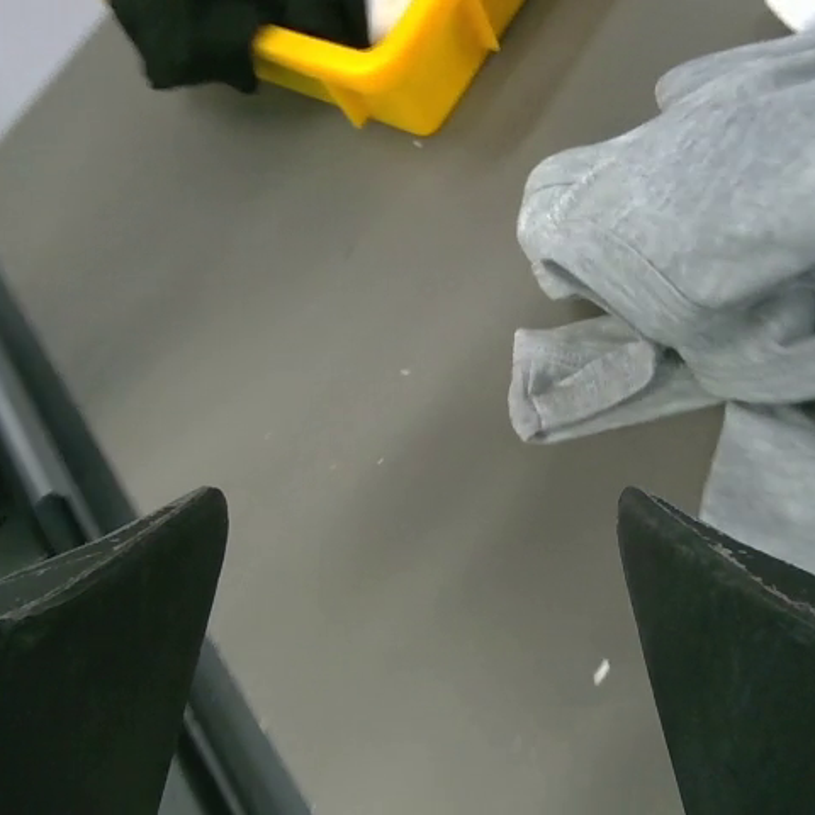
Input: Measure the sideways offset of the grey fabric at (771, 241) from the jaws. Give it in metres. Answer in JSON. Use signs: + is right.
Output: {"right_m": 0.086}
Input: Along the viewing direction, how far away is the yellow bin at (406, 84) (metres)? Answer in JSON.
Output: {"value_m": 0.284}
Input: gripper pushed 0.093 m where it points... still short of the grey fabric at (771, 241)? Answer in JSON.
Output: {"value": false}
